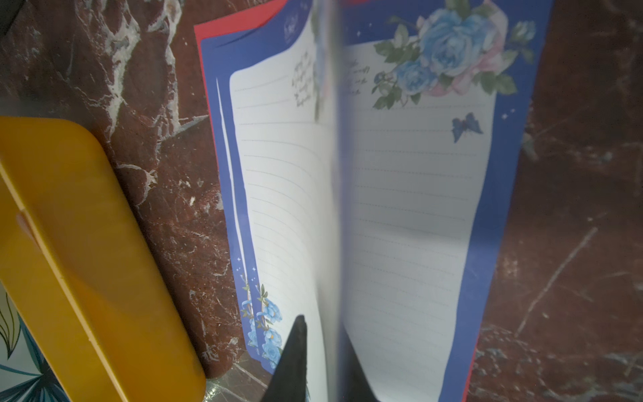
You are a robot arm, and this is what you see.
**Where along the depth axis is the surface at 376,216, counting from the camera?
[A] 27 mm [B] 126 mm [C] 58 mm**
B

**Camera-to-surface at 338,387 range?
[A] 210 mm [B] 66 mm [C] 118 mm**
B

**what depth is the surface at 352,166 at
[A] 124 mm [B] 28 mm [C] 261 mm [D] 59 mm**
A

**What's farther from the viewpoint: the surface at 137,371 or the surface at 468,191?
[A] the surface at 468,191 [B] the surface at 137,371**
B

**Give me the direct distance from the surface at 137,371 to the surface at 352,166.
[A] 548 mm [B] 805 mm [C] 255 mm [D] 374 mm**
C

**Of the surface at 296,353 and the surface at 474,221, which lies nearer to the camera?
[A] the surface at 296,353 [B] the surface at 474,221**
A

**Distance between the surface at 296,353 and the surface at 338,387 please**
15 mm

